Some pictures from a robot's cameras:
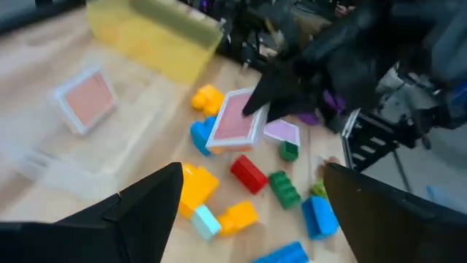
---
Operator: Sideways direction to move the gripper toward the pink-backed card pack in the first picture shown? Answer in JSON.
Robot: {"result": "left"}
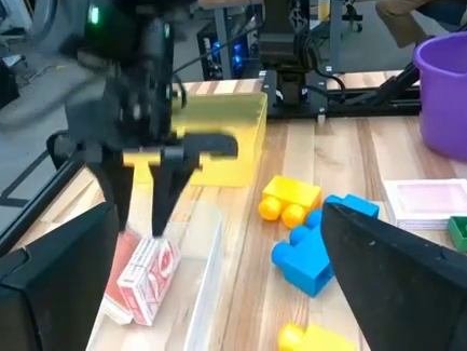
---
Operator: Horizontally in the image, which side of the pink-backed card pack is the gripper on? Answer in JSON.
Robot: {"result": "left"}
